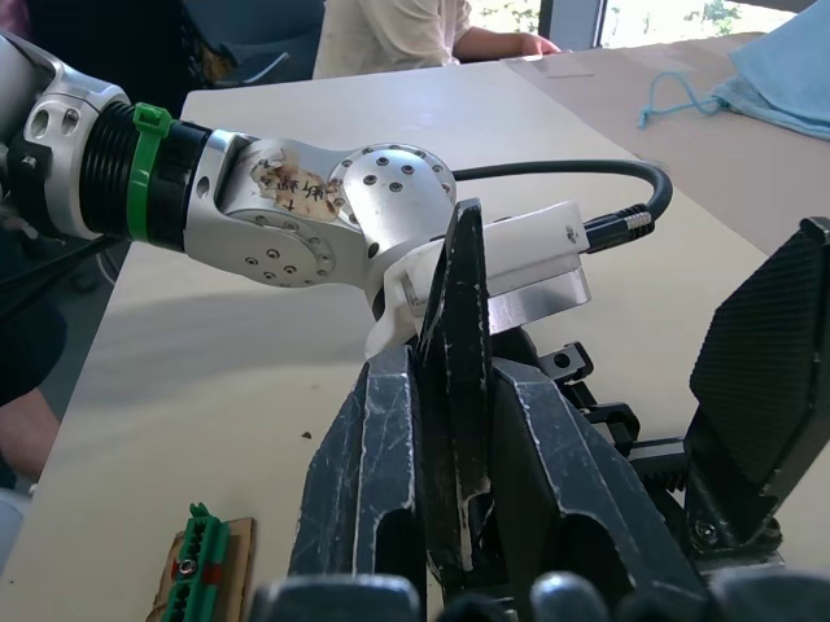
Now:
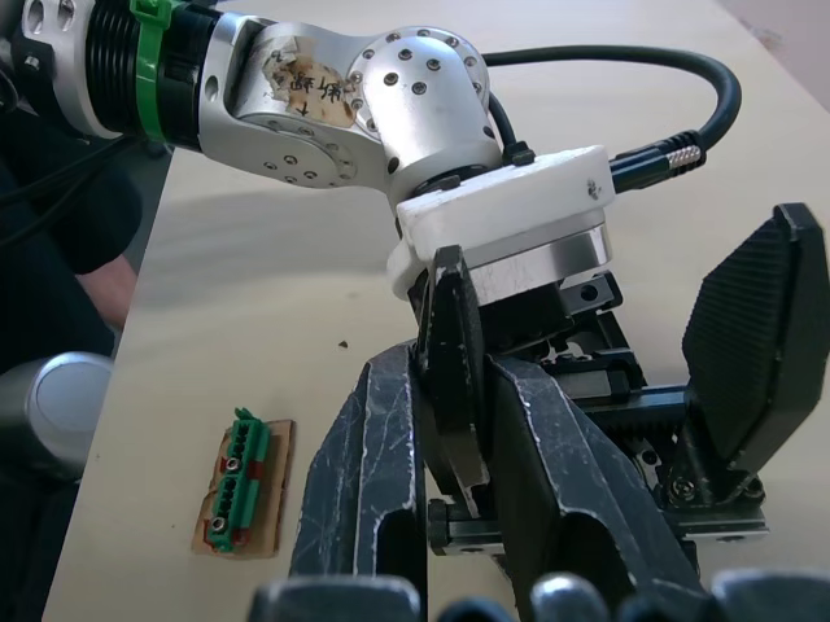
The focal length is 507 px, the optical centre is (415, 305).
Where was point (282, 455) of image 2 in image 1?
[242, 557]
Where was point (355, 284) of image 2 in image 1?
[318, 377]
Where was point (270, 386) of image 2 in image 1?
[227, 484]
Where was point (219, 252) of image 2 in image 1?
[172, 352]
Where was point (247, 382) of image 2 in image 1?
[200, 481]
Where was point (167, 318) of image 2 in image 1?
[110, 419]
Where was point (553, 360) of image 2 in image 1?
hidden
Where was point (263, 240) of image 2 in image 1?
[220, 339]
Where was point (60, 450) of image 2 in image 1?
out of view
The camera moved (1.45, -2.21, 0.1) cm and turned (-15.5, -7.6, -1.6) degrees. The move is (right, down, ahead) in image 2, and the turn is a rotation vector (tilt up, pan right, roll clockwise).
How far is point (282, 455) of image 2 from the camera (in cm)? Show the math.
In image 1: (242, 557)
Lens distortion: small
Without the rotation = (242, 557) rotated by (15.5, 7.6, 1.6) degrees = (322, 394)
Shift in y = 394 - 455 = -61 px
Pixels from centre = 394 - 305 = 89 px
Depth = (focal length * move down - pixels from centre * move ahead) / shift = (507 * (-2.21) - 89 * 0.1) / (-61) = (-1120.47 - 8.9) / (-61) = -1129.37 / (-61) = 18.5 cm
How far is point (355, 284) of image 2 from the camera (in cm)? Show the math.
In image 1: (318, 377)
Lens distortion: small
Without the rotation = (318, 377) rotated by (15.5, 7.6, 1.6) degrees = (387, 237)
Shift in y = 237 - 284 = -47 px
Pixels from centre = 237 - 305 = -68 px
Depth = (focal length * move down - pixels from centre * move ahead) / shift = (507 * (-2.21) - (-68) * 0.1) / (-47) = (-1120.47 - (-6.8)) / (-47) = -1113.67 / (-47) = 23.7 cm
